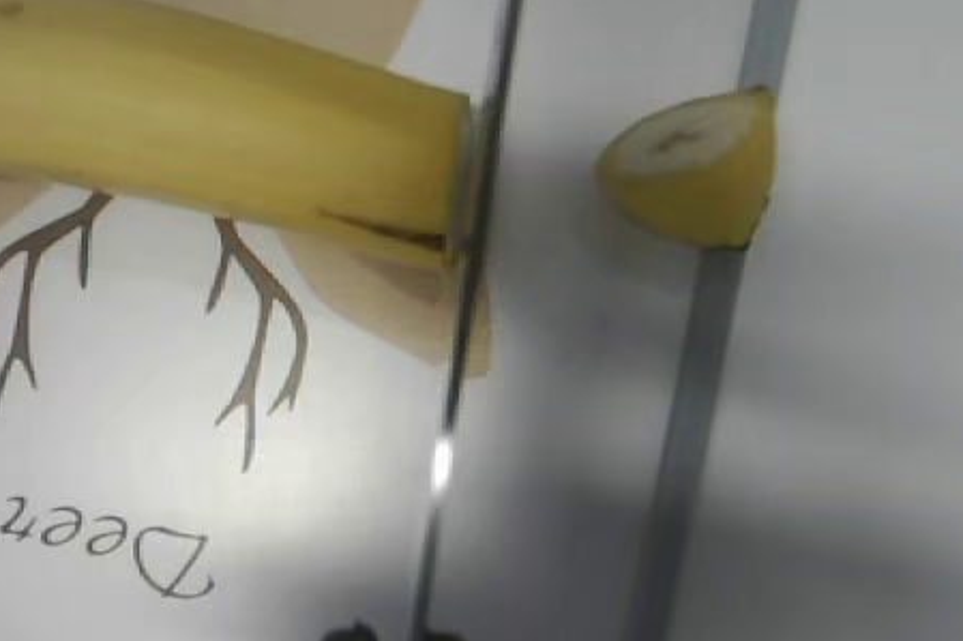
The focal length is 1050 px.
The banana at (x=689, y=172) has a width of three centimetres.
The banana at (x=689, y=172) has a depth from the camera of eighteen centimetres.
